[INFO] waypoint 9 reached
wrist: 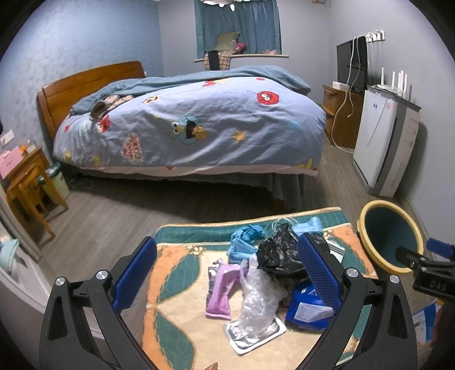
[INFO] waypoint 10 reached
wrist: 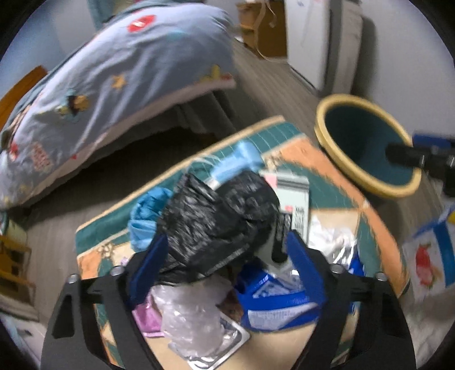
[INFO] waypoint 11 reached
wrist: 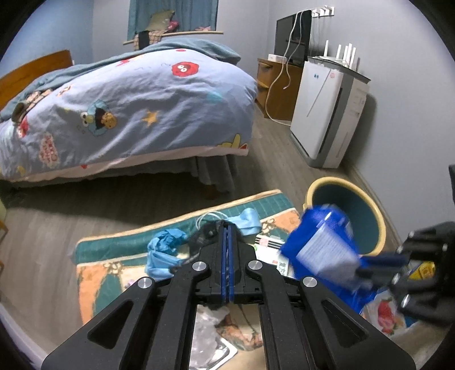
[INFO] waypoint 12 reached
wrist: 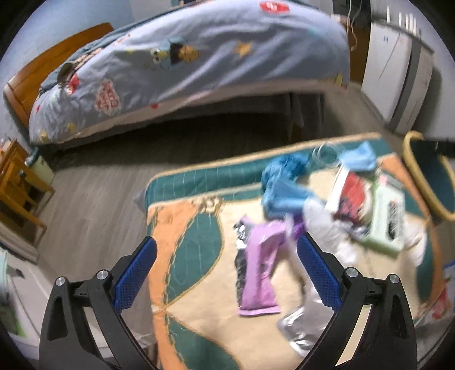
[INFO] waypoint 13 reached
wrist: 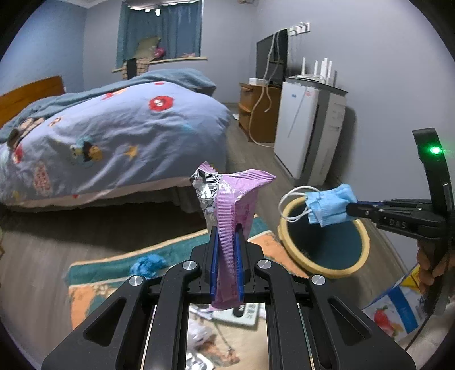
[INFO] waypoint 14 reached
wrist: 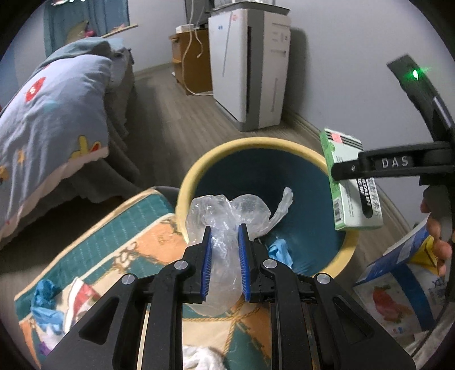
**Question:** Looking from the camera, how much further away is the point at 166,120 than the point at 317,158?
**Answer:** 24.7 inches, approximately.

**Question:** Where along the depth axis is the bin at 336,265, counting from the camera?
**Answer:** The camera is 6.3 inches from the bin at 336,265.

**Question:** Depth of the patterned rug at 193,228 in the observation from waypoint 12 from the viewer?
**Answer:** It's 9.6 inches away.

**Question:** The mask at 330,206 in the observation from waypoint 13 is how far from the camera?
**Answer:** The camera is 8.1 inches from the mask at 330,206 in the observation from waypoint 13.

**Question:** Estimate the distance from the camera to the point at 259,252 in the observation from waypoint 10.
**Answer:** 7.7 inches.

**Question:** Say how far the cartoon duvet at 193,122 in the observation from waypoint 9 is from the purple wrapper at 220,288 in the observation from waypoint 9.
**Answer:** My estimate is 21.7 inches.

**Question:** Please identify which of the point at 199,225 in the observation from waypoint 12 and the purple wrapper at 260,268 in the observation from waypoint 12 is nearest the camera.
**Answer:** Pretty sure it's the purple wrapper at 260,268 in the observation from waypoint 12.

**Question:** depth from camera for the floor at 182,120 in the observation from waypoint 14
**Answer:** 35.4 inches or so.

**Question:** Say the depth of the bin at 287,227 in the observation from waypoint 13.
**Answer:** Somewhere near 15.3 inches.

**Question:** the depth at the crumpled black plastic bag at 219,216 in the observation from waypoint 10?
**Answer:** Somewhere near 6.8 inches.

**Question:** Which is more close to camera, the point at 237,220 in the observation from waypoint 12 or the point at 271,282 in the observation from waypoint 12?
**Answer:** The point at 271,282 in the observation from waypoint 12 is nearer the lens.

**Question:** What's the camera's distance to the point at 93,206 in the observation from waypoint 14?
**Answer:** Close to 21.1 inches.

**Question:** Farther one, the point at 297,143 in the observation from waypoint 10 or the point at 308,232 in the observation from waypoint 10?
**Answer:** The point at 297,143 in the observation from waypoint 10 is further away.

